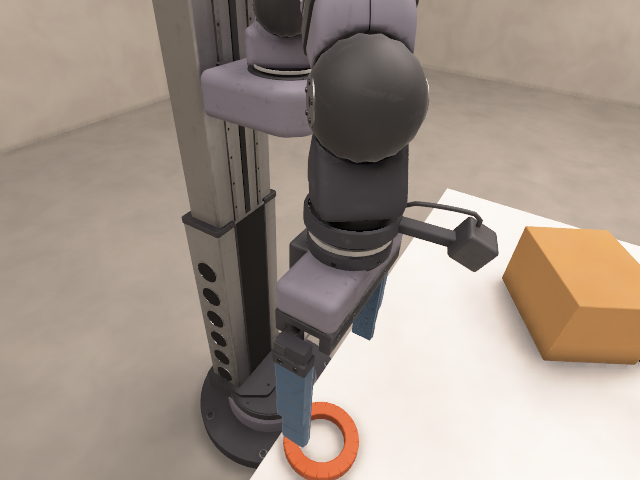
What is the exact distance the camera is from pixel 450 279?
0.715 m

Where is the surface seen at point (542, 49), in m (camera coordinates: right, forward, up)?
(2.444, 4.289, 2.093)

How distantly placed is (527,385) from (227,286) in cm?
66.0

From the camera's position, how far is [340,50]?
8.02 inches

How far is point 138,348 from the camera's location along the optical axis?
58.63 inches

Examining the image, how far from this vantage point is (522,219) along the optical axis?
885mm

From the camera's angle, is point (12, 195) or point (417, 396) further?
point (12, 195)

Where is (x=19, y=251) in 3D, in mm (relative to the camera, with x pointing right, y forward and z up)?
(-1453, 1888, -56)

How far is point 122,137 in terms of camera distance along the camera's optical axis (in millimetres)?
2949

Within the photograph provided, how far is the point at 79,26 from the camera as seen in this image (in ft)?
9.183

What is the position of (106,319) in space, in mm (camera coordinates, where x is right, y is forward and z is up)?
(-870, 1591, -324)

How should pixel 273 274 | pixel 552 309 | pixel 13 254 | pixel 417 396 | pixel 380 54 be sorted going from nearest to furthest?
pixel 380 54
pixel 417 396
pixel 552 309
pixel 273 274
pixel 13 254

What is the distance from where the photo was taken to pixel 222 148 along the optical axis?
76.8cm

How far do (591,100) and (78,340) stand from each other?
16.869ft

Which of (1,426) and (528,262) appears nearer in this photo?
(528,262)

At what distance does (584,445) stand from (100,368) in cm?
147.3

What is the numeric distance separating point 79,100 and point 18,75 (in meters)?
0.426

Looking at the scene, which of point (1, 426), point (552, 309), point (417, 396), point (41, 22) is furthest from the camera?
point (41, 22)

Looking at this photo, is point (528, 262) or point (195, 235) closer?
point (528, 262)

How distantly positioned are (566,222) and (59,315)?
266.7 centimetres

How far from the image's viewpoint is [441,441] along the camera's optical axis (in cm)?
48.2

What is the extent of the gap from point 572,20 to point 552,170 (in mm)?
2300

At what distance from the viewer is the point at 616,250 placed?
609mm
